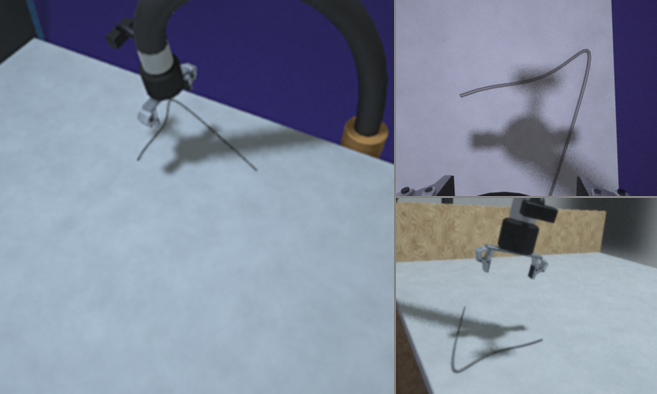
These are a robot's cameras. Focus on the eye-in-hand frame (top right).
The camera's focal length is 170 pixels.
Determine the distance from the surface at (644, 175) to the surface at (592, 18). In centimeters, please. Return JSON.
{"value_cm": 166.3}
How far off is the surface at (584, 103) from whoever took this picture? In centimeters, please. Return JSON.
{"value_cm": 27.7}
For this image, determine the depth of the surface at (642, 40). In centimeters, please. Return JSON.
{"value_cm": 122.4}
I want to know how far the surface at (580, 117) is from the surface at (584, 103). In centimeters, please. Return JSON.
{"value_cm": 2.4}
Please report the distance between the lens and the surface at (450, 77). In centimeters, please. Return JSON.
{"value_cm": 23.5}
I need the actual distance from the surface at (642, 40) to the surface at (450, 77), not the on-screen one. In centimeters, please. Return JSON.
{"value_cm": 141.6}
Is the gap between the camera and the surface at (644, 175) smaller than 300 cm? Return JSON.
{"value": true}
